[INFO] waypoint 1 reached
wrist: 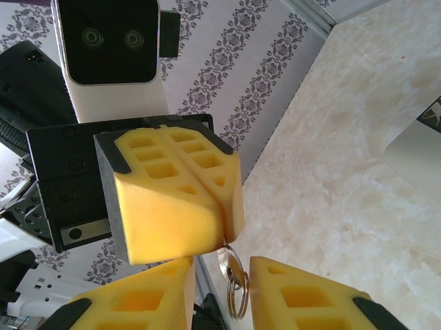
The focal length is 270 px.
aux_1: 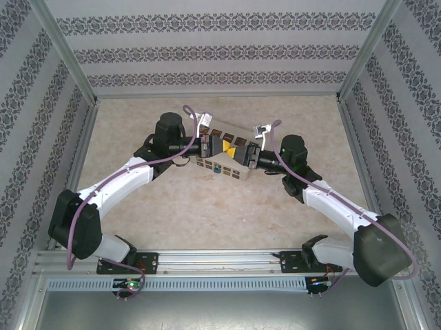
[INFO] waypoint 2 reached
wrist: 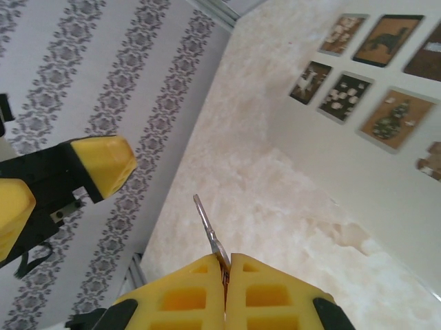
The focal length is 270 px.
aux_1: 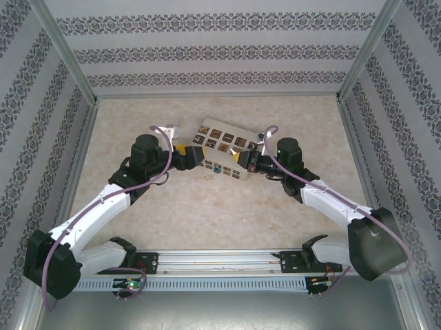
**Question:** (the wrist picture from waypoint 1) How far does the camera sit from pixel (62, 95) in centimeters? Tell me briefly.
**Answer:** Estimated at 18.5 centimeters.

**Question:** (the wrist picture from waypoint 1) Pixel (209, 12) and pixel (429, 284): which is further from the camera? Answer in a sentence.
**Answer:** Pixel (209, 12) is more distant.

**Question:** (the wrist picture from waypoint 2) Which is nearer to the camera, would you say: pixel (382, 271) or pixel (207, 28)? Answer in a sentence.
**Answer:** It looks like pixel (382, 271) is nearer.

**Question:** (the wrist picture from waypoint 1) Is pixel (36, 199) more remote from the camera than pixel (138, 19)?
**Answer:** Yes

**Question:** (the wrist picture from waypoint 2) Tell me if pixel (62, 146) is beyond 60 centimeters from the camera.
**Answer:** No

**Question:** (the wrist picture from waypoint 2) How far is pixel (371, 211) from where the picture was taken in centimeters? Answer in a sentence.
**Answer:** The camera is 16.7 centimeters from pixel (371, 211).

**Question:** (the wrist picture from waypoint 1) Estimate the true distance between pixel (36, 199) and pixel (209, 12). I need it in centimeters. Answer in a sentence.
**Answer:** That's roughly 64.4 centimeters.

